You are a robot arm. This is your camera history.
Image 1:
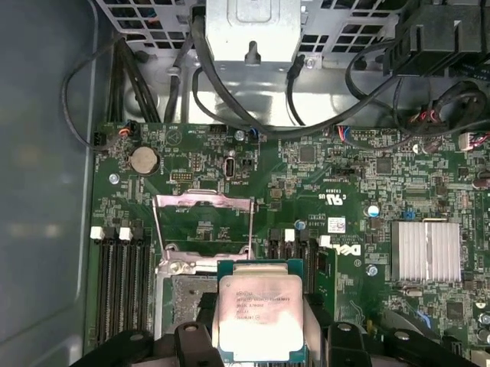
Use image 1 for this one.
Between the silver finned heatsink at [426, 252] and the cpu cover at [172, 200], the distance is 186 millimetres.
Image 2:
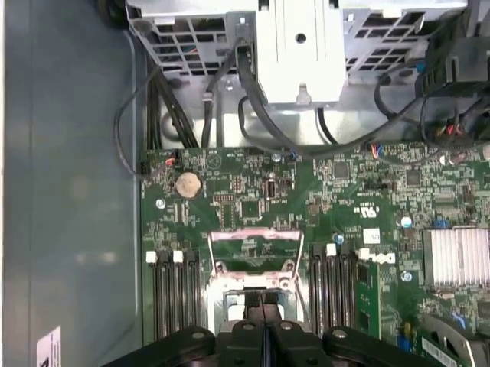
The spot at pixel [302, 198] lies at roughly 243 millimetres from the camera.
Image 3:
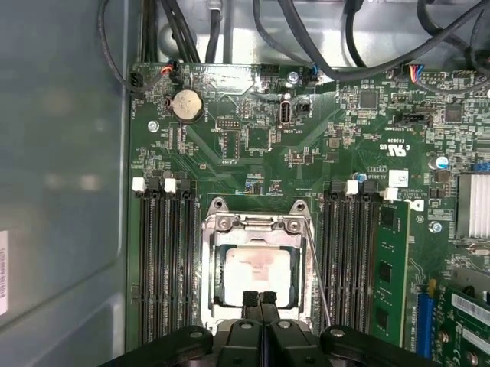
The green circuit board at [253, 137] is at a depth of 207 millimetres.
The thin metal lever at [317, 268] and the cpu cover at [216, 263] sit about 68 millimetres from each other.
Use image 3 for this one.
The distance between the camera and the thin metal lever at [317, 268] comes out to 205 millimetres.
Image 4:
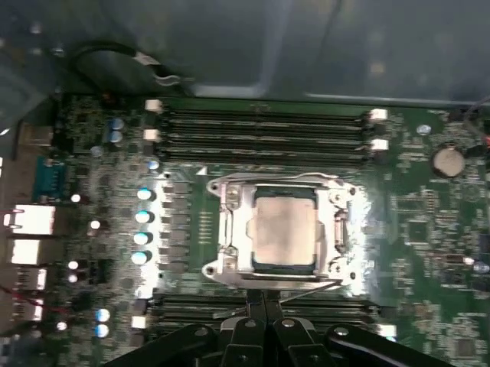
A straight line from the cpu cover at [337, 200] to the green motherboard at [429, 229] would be 68 millimetres long.
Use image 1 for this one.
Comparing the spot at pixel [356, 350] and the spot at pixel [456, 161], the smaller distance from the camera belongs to the spot at pixel [356, 350].
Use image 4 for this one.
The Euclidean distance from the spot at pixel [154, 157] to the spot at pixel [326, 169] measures 116 millimetres.
